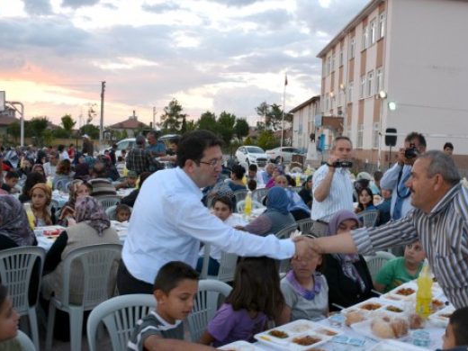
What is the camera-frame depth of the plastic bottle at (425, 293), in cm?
356.2
